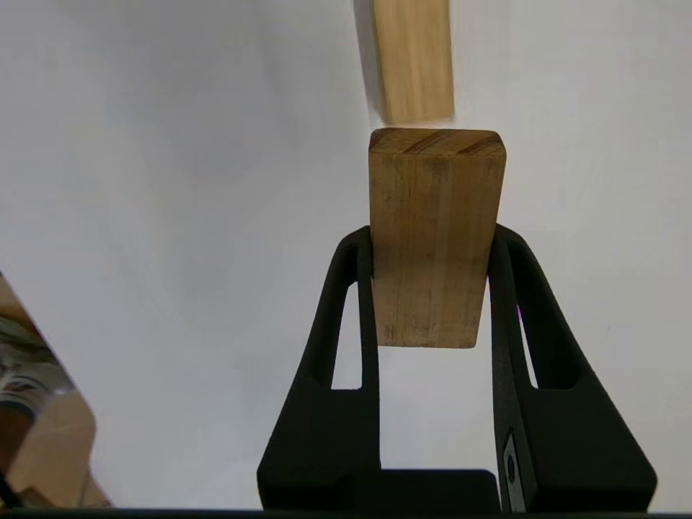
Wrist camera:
how far the spot at pixel (153,34) from the spot at pixel (587,188)
(Unit: m) A rough figure will do. Tell me briefly.
That's roughly 0.24 m.
What is the distance between the camera and the spot at pixel (490,162) in m? A rough figure will do. Tell me briefly.
Maybe 0.11 m.
I want to know how far the spot at pixel (153,34) is from the camera. (Unit: m) A rough figure will do. Tell me briefly.
It's 0.21 m away.
What distance separates the spot at pixel (158,96) from the spot at pixel (636,50) in m? A rough figure will do. Tell me briefly.
Around 0.24 m.
The spot at pixel (387,194) and the spot at pixel (158,96): which is further from the camera? Tell me briefly.
Looks like the spot at pixel (158,96).
In this picture, how far from the camera is the spot at pixel (636,50) in m? A rough figure will do. Tell me briefly.
About 0.23 m from the camera.
Estimate the distance between the camera and the spot at pixel (273,86). (Unit: m) A rough figure will do. Tell me briefly.
Looks like 0.22 m.
How far apart are the spot at pixel (490,162) and the spot at pixel (273,86) in real space, point to point in m? A rough figure will do. Tell me briefly.
approx 0.15 m
